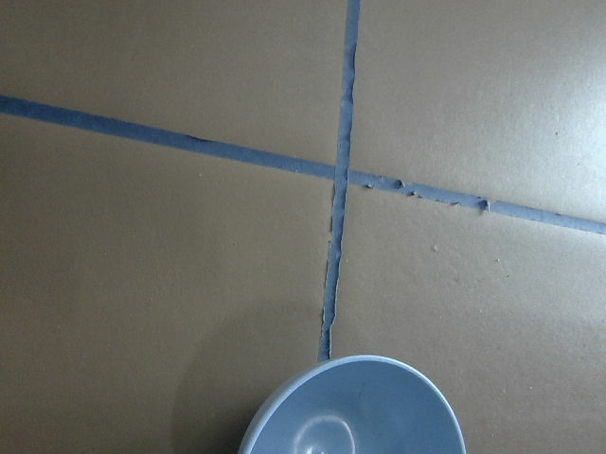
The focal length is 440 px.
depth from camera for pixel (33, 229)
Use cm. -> 23.7 centimetres
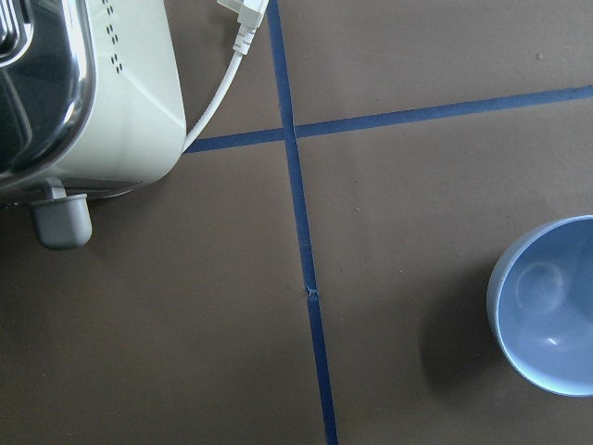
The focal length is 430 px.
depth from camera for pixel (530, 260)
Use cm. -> 35.2 centimetres
